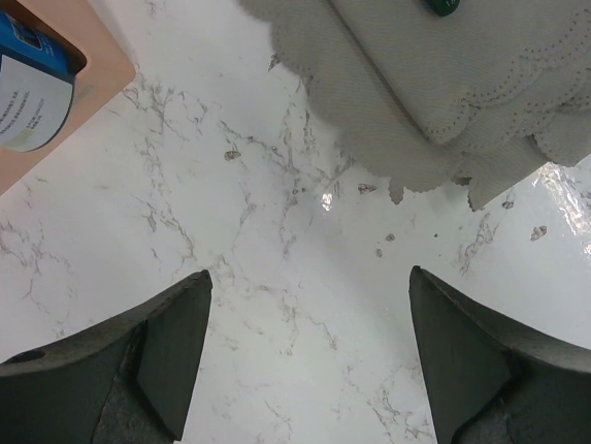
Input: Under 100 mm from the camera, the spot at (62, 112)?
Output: No
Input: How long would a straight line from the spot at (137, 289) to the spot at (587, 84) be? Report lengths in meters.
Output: Around 0.297 m.
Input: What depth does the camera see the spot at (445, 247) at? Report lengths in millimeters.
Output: Around 240 mm.
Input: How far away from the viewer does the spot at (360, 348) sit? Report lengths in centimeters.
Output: Its depth is about 26.4 cm.
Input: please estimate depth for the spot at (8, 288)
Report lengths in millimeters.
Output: It's about 304 mm away.
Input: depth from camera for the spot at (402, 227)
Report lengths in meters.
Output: Depth: 0.243 m.
